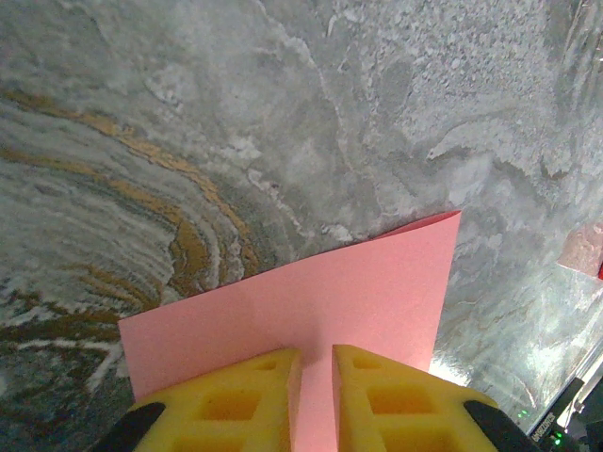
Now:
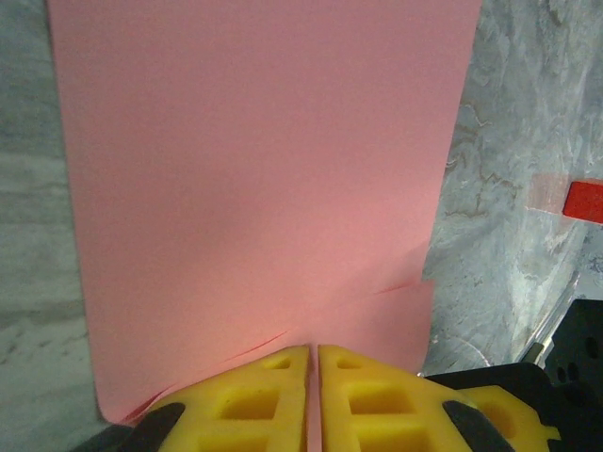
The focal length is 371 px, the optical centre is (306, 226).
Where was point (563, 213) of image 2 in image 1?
[598, 276]
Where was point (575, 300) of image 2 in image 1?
out of view
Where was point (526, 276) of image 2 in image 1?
[551, 346]
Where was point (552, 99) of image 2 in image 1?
[566, 221]
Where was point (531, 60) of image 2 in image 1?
[532, 221]
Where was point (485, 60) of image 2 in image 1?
[474, 264]
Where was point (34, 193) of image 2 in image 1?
out of view
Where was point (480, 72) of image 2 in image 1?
[470, 275]
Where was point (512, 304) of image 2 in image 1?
[535, 374]
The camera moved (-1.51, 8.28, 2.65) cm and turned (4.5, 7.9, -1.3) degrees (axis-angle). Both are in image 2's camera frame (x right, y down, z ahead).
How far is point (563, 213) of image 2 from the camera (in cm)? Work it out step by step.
Same point in image 1: (598, 276)
Lens distortion: small
Without the rotation = (598, 276) rotated by (-4.5, -7.9, 1.3) degrees = (525, 306)
Disparity in y = 306 - 213 = 93 px
Pixels from centre = 306 - 226 = 80 px
Depth = (focal length * move down - pixels from centre * move ahead) / disparity = (371 * 8.28 - 80 * 2.65) / 93 = (3071.88 - 212) / 93 = 2859.88 / 93 = 30.8 cm
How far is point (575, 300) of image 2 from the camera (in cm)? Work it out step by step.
Same point in image 1: out of view, so can't triangulate
Depth ≈ 12.2 cm
